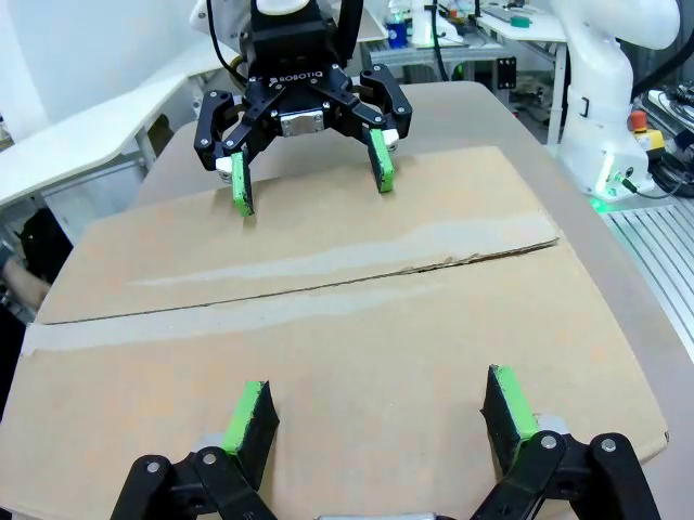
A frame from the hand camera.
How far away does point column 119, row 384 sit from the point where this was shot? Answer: About 0.159 m from the camera.
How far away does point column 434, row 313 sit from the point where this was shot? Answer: About 0.169 m from the camera.
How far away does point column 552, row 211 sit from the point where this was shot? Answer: About 0.382 m from the camera.
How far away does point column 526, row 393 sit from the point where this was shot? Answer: About 0.134 m from the camera.
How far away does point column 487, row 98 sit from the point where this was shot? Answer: About 0.610 m from the camera.
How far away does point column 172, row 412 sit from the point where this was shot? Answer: About 0.147 m from the camera.
